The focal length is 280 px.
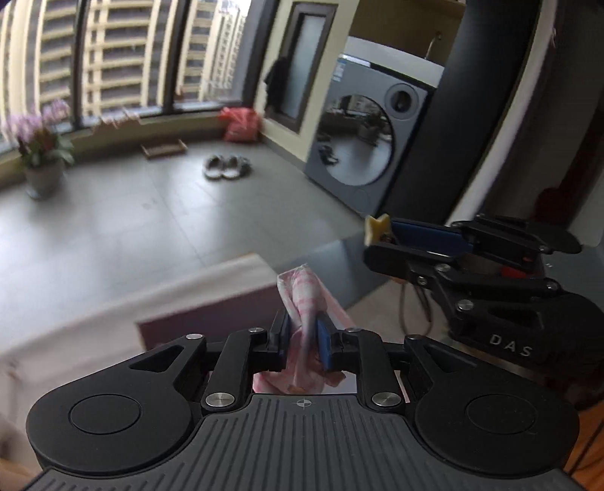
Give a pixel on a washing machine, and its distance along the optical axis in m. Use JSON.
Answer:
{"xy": [362, 136], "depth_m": 1.413}

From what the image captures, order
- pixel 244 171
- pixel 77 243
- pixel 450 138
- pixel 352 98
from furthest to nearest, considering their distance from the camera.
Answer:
pixel 244 171 → pixel 352 98 → pixel 450 138 → pixel 77 243

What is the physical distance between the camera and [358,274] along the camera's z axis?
4.041 feet

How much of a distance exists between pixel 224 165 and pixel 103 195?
74.5 centimetres

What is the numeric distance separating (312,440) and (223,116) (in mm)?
2234

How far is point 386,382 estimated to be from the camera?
0.217 feet

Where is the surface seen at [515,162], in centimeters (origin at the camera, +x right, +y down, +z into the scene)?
(96.0, -38.8, 97.7)

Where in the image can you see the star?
[375,227]

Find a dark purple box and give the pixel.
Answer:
(204, 328)

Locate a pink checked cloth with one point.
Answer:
(304, 298)

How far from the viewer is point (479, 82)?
2.850ft

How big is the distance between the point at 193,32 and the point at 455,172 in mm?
1876

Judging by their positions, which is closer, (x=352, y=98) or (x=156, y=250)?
(x=156, y=250)

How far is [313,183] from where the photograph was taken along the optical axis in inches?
70.75

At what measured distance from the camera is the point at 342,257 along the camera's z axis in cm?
129.7

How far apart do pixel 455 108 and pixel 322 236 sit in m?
0.890

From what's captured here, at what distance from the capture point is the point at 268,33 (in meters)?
1.708

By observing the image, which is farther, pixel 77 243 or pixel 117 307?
pixel 77 243

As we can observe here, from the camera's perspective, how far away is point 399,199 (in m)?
1.384

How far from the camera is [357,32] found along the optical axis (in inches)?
50.45

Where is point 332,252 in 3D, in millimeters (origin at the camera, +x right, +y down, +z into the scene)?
(131, 19, 1303)
